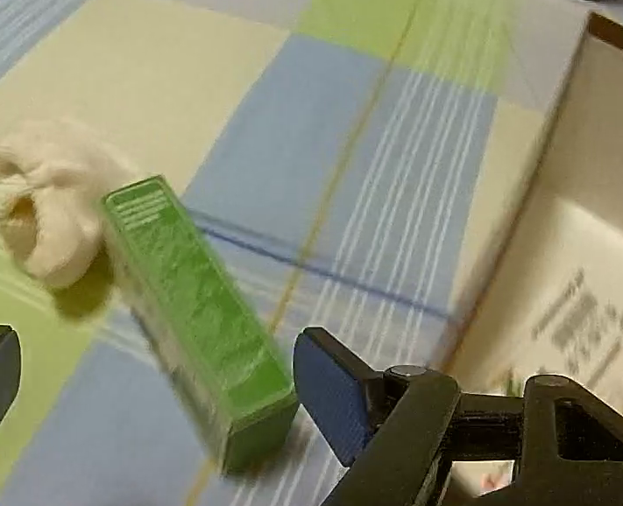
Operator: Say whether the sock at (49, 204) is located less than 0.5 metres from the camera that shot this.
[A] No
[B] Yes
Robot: B
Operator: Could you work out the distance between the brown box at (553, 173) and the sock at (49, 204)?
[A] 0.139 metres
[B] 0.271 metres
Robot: B
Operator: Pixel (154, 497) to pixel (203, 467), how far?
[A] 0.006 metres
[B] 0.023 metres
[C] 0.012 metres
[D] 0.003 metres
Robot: B
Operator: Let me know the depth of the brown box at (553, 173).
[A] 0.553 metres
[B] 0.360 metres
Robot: B
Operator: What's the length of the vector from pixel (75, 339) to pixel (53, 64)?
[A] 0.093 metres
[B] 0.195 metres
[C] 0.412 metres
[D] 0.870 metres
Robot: B
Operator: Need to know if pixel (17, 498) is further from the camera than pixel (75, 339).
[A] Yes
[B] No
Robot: B
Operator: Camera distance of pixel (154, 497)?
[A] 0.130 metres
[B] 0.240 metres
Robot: B
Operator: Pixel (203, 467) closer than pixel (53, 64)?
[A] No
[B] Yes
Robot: B
